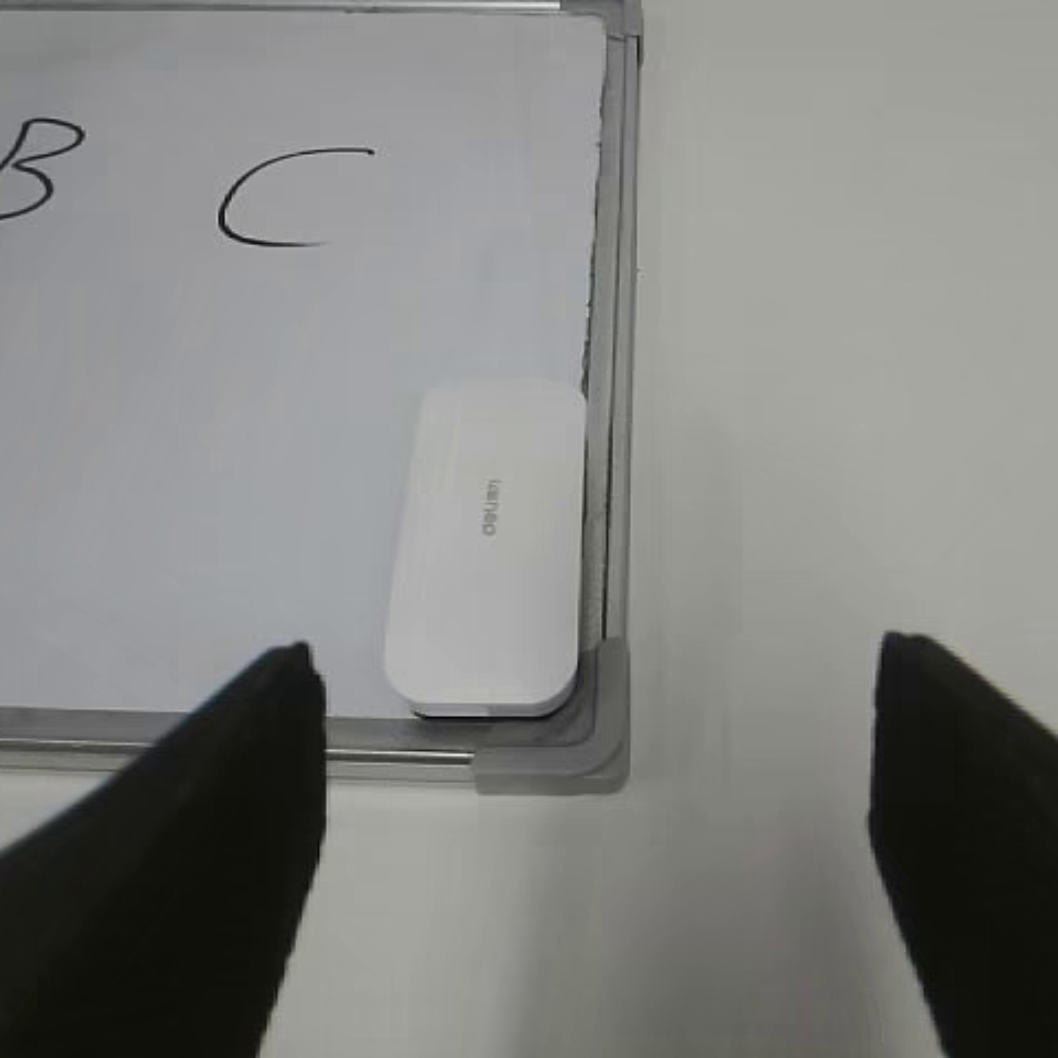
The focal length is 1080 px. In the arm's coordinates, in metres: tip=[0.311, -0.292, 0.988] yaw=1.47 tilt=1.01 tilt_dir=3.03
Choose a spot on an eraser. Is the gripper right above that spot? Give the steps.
Eraser: pixel (488, 549)
Spot straight below the gripper: (575, 1004)
Gap right in the image ≈ -0.027 m
Gap up in the image ≈ 0.132 m
Image right, in the arm's axes = (cos(yaw), sin(yaw)) = (cos(1.47), sin(1.47)) = (0.101, 0.995)
Image up, in the arm's axes = (-sin(yaw), cos(yaw)) = (-0.995, 0.101)
Move = gap right * image right + gap up * image up = -0.027 * (0.101, 0.995) + 0.132 * (-0.995, 0.101) = (-0.134, -0.014) m
New position = tip + move = (0.311, -0.292) + (-0.134, -0.014) = (0.177, -0.306) m
Distance to move = sqrt((-0.134)^2 + (-0.014)^2) = 0.135 m
Lined up (within 0.02 m)? 0.135 >= 0.02, so no
